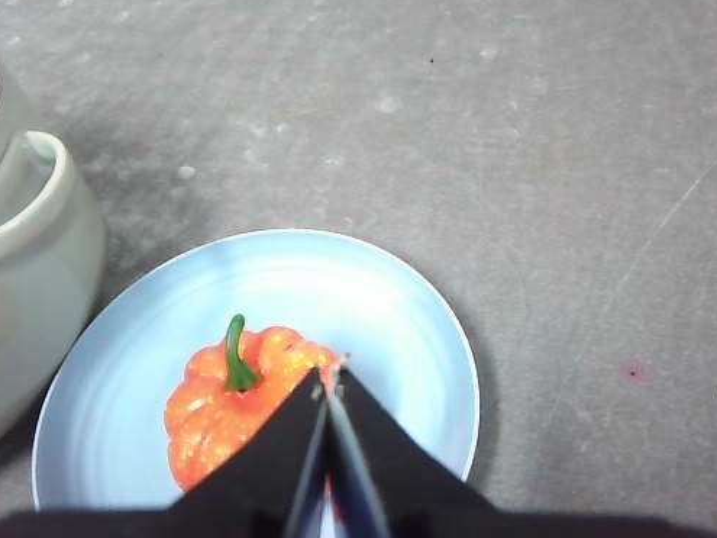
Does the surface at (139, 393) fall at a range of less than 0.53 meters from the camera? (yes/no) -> yes
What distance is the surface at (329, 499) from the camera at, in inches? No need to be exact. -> I'd estimate 5 inches.
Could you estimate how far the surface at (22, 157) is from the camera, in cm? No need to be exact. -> Estimated at 28 centimeters.
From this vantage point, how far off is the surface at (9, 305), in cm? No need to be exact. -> Looks like 27 centimeters.
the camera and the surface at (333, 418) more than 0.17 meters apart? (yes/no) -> no
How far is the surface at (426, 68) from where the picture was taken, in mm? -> I'd say 475 millimeters.
